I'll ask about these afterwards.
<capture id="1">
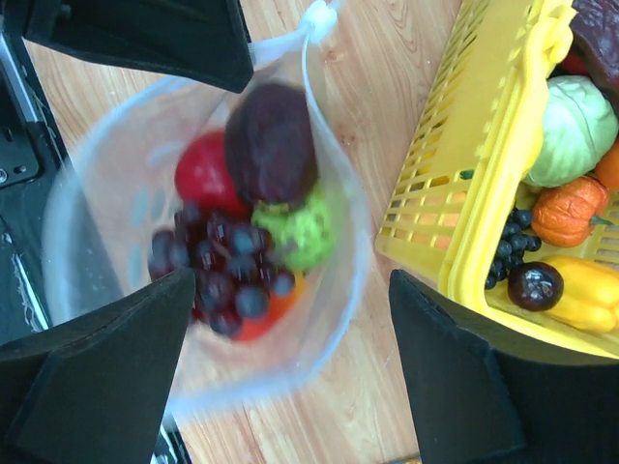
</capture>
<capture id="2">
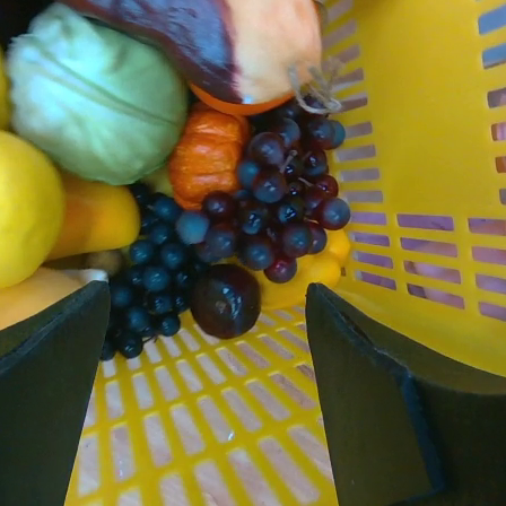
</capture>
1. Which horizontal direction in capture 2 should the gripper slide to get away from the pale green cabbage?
right
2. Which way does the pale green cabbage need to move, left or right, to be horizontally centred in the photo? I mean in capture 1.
left
